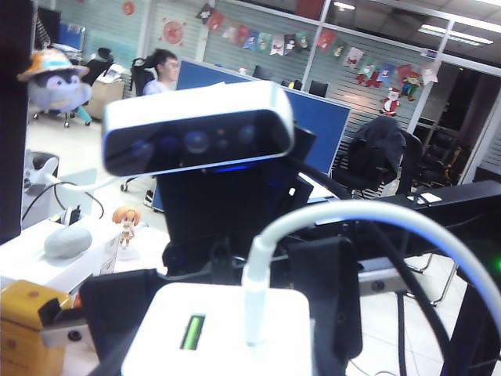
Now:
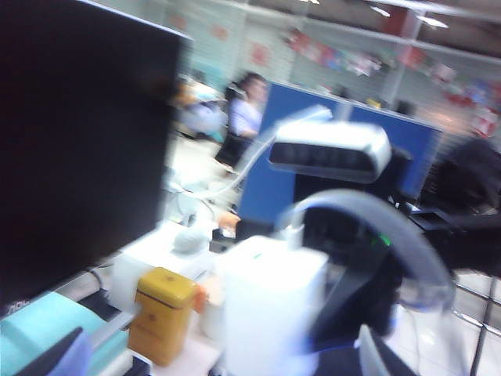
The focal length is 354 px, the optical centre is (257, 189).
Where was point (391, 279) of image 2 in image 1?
moved
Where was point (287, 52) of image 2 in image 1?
[200, 28]
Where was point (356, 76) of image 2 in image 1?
[270, 55]
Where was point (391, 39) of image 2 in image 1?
[302, 19]
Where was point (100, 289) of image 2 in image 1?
out of view
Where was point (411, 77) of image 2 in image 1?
[324, 59]
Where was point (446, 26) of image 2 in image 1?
[353, 7]
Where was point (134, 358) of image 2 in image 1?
out of view
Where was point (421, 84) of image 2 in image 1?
[332, 65]
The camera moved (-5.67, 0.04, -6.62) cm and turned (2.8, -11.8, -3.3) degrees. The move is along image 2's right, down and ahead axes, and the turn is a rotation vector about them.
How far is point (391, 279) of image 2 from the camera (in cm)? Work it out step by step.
In image 1: it moved, so can't triangulate
Depth: about 21.6 cm
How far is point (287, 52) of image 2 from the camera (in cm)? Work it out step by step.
In image 1: (200, 28)
Lens distortion: small
Without the rotation = (200, 28) rotated by (-2.8, 11.8, 3.3) degrees = (282, 49)
Disparity in x = 282 - 287 = -5 px, too small to triangulate
Depth: about 462.7 cm
